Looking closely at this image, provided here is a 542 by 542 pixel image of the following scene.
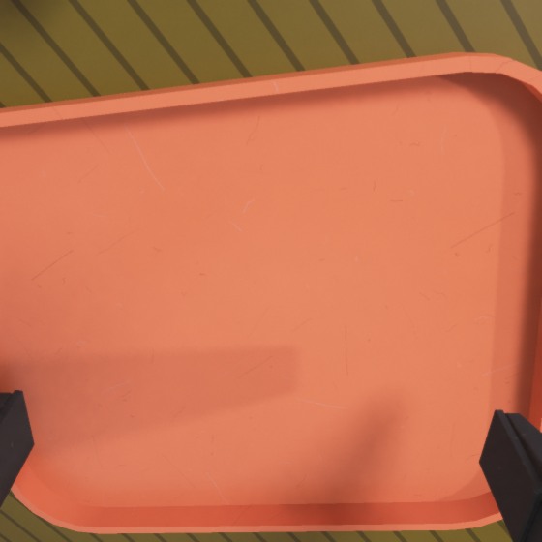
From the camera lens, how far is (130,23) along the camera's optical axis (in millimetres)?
118

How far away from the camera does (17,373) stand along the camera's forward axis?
0.529 feet

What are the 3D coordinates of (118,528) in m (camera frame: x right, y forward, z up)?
(-0.050, 0.176, -0.085)

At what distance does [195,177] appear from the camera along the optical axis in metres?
0.129

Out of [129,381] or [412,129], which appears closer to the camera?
[412,129]

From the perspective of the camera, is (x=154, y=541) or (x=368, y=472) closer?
(x=368, y=472)

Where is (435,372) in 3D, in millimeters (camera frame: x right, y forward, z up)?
(46, 148, -28)

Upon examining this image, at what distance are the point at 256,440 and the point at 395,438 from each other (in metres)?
0.042

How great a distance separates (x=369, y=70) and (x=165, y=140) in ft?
0.163

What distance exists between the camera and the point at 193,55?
0.394ft

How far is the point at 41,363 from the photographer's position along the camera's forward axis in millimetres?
159

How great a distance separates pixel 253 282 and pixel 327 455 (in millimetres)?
63

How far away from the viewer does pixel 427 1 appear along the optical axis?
11.1cm

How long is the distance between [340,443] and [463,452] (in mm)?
37

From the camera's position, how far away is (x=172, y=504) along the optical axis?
0.592 feet

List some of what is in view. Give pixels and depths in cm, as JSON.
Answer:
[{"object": "tray", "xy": [274, 296], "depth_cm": 14.2}]

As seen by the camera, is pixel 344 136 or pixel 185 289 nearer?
pixel 344 136

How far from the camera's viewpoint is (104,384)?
0.526ft
